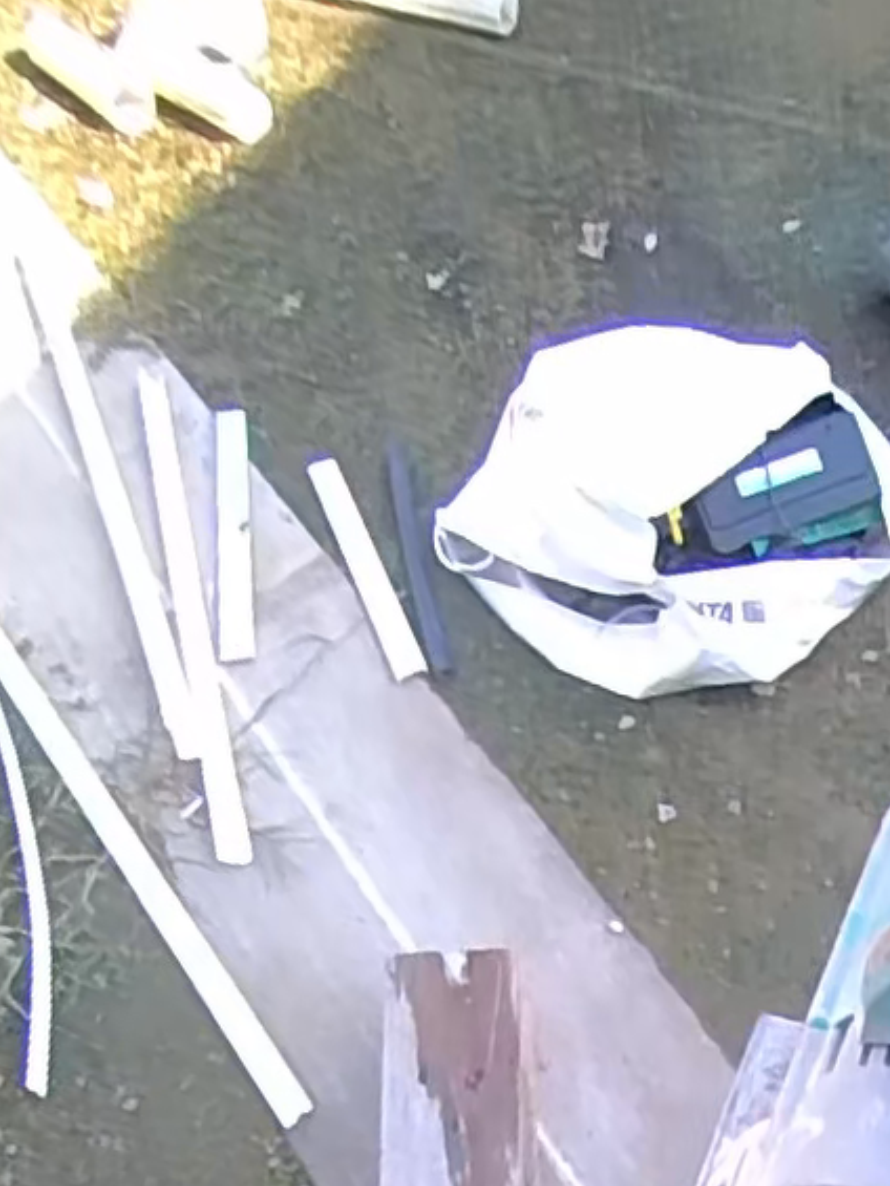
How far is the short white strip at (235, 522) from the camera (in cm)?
120.7
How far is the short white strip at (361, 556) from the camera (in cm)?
118.1
